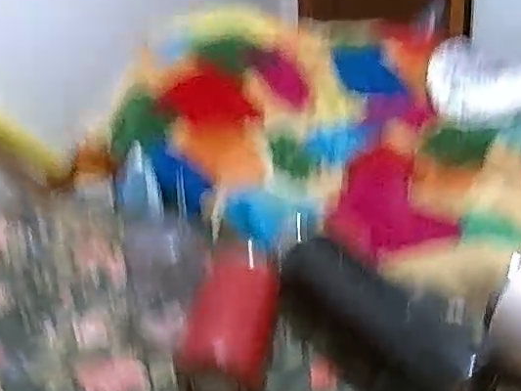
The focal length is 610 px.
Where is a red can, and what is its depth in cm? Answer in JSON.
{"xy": [222, 353], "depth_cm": 36.9}
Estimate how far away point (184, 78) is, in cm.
88.4
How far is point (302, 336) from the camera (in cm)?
45.1
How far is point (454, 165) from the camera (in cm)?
84.6
